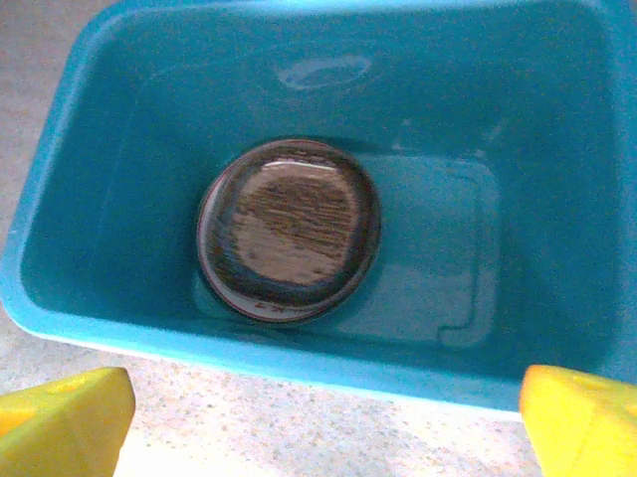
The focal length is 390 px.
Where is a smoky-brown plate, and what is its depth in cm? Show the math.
Pixel: (289, 224)
Opposite edges: (196, 231), (380, 231)
Span in pixels = 380 - 196 = 184 px
True span: about 16.6 cm
Depth = focal length * true span / span in pixels = 390 * 16.6 / 184 = 35.2 cm
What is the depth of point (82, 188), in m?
0.260
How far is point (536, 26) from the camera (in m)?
0.218
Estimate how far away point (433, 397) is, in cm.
16.2
